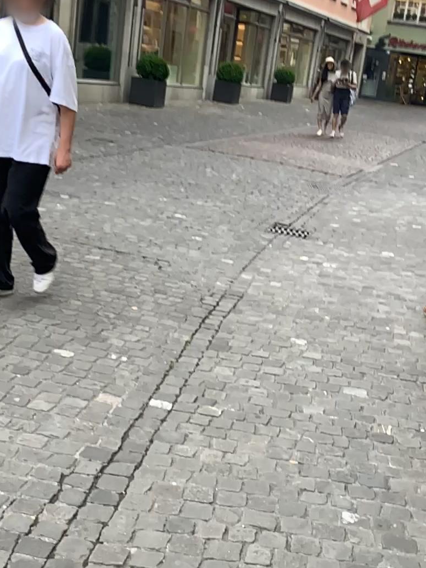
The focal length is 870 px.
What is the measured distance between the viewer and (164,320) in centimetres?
462

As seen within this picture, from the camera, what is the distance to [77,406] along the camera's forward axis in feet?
11.0

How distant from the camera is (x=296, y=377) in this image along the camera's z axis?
3.99 metres

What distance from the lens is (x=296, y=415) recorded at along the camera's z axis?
3.56m

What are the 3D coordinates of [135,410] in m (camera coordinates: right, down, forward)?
(-0.30, 0.50, 3.41)

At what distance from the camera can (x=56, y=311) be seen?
4.48 meters

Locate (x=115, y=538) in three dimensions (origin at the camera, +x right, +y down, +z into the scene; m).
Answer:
(-0.28, 0.73, 2.47)

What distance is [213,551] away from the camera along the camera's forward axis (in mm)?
2461

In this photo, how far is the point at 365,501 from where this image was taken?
2848 millimetres

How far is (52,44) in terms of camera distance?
424 centimetres

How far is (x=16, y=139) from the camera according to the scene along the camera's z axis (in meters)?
4.30
